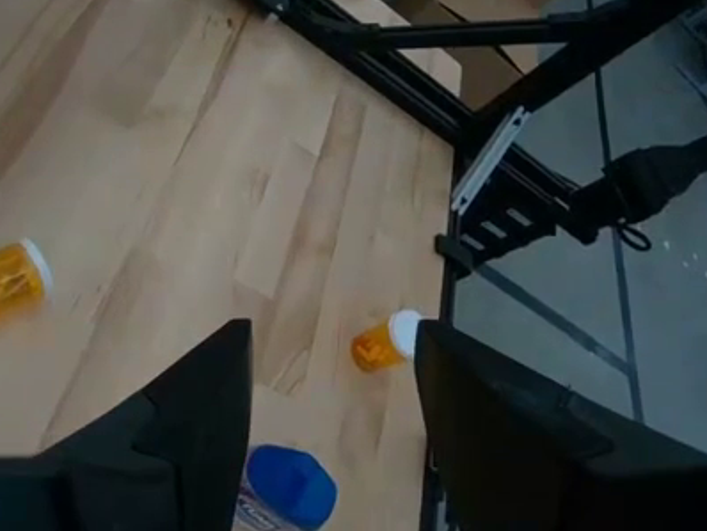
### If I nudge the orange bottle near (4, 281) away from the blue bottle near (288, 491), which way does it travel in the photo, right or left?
Left.

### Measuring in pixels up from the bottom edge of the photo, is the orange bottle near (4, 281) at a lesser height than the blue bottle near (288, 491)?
No.

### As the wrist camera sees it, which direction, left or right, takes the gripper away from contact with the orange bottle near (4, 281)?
Right.

